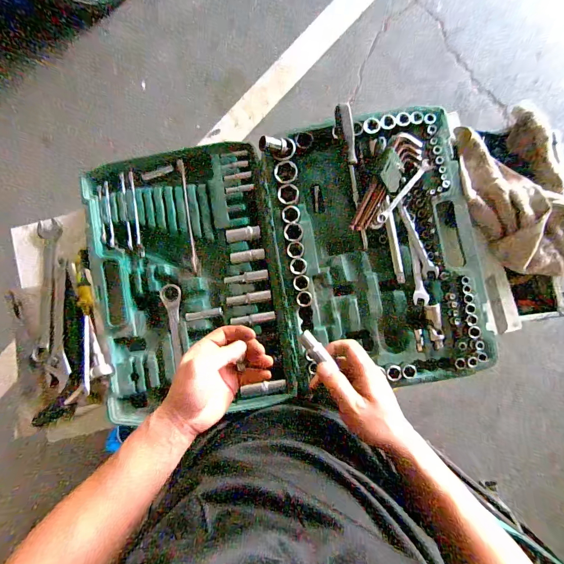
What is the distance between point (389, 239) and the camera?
496 millimetres

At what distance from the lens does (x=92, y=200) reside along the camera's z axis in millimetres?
516

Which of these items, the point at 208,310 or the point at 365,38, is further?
the point at 365,38

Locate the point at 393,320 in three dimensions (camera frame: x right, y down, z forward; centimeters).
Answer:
(18.0, 6.2, 48.9)

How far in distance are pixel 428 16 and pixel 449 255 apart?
1.371 metres

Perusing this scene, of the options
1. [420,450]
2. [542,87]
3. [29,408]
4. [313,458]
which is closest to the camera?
[313,458]

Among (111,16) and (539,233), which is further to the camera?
(111,16)

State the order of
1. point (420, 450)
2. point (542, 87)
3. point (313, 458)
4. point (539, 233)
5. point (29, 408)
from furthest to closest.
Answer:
point (542, 87) > point (29, 408) > point (539, 233) > point (420, 450) > point (313, 458)

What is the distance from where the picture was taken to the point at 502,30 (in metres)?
1.250

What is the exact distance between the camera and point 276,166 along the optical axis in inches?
19.70

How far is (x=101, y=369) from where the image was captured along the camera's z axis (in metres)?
0.466

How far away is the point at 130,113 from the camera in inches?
51.74

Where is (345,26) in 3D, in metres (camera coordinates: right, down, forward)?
(0.276, -1.119, 1.326)

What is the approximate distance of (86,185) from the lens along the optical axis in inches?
20.39

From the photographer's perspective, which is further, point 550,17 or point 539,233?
point 550,17

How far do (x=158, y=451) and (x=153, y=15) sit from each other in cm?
168.5

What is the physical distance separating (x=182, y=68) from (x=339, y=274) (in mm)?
1372

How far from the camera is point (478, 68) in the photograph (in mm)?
1336

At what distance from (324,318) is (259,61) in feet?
4.479

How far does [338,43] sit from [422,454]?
62.12 inches

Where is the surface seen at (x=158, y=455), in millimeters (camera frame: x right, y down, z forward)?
(-133, 187, 328)

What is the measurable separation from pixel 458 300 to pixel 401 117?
308 millimetres

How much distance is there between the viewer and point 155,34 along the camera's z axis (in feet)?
4.267
